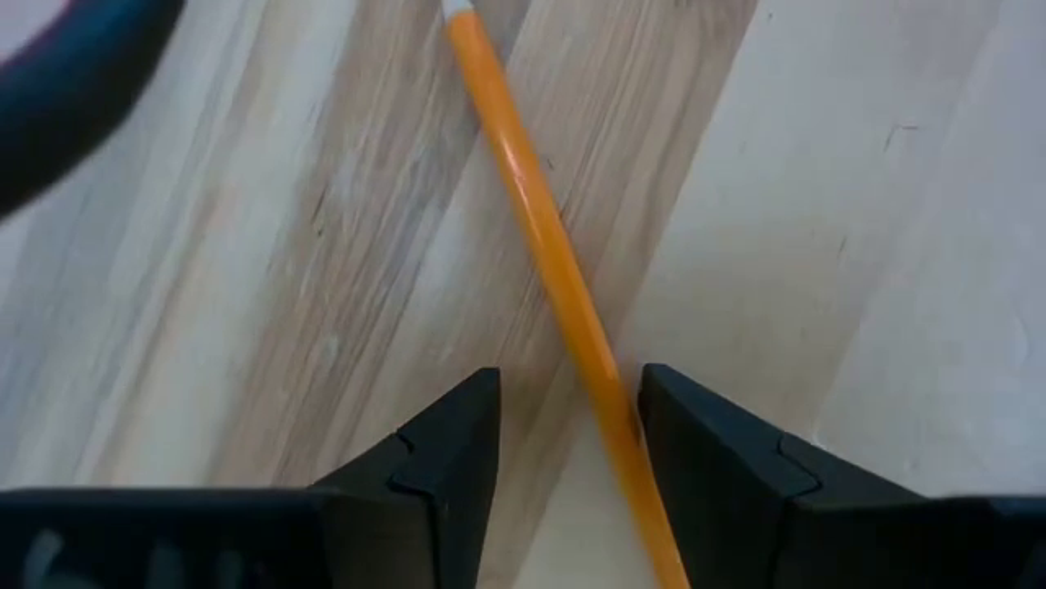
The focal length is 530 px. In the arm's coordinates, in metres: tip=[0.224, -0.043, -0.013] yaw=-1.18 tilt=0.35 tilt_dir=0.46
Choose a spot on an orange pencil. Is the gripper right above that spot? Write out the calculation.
Orange pencil: at (540, 229)
Where the gripper would land: (576, 392)
Error right in the image: about -0.008 m
Error up in the image: about 0.033 m
Image right, in the arm's axes = (cos(yaw), sin(yaw)) = (cos(-1.18), sin(-1.18)) = (0.381, -0.925)
Image up, in the arm's axes = (-sin(yaw), cos(yaw)) = (0.925, 0.381)
Move = error right * image right + error up * image up = -0.008 * (0.381, -0.925) + 0.033 * (0.925, 0.381) = (0.027, 0.020) m
Goal = tip + move = (0.224, -0.043) + (0.027, 0.020) = (0.251, -0.023) m
Distance to move = sqrt(0.027^2 + 0.020^2) = 0.034 m
Lined up (within 0.02 m)? 0.034 >= 0.02, so no
